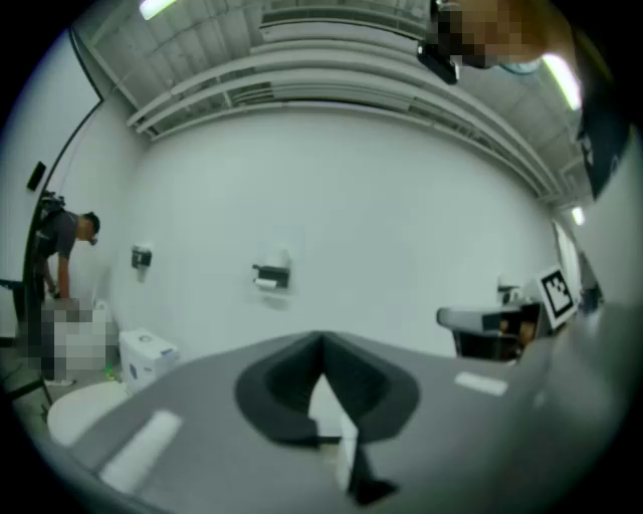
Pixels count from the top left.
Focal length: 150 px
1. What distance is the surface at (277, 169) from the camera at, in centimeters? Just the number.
91.9
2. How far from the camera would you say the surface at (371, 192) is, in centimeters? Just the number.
88.9
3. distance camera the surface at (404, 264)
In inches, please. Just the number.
31.4
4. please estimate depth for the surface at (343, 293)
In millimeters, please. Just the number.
760
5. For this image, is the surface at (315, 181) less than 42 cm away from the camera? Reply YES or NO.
NO
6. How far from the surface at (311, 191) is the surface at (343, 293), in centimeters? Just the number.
62.7
